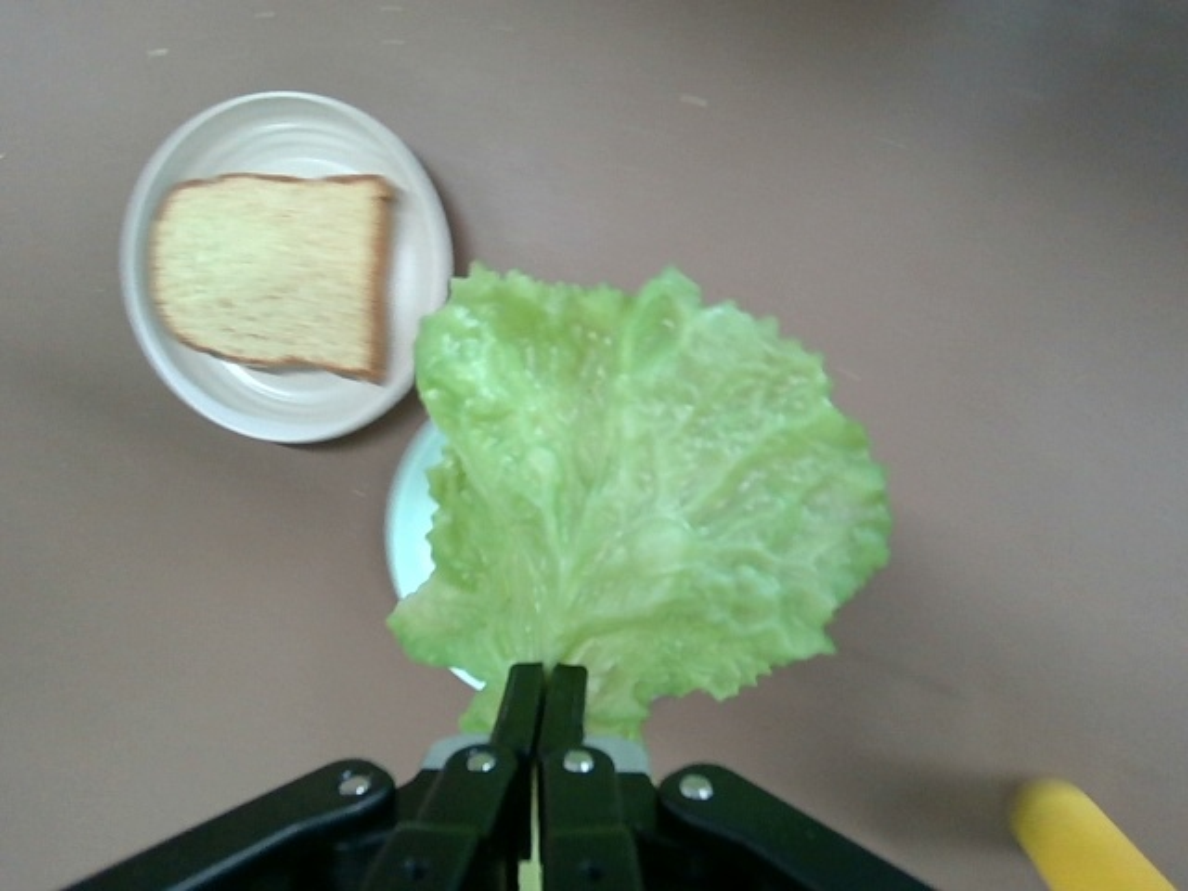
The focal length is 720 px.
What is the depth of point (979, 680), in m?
0.410
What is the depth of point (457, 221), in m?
0.422
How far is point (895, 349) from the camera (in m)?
0.399
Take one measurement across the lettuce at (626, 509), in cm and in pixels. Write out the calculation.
Physical size ≈ 10.5 cm
Edges: (427, 489), (887, 536)
Apparent size = √((887 − 427)² + (536 − 489)²) = 462 px
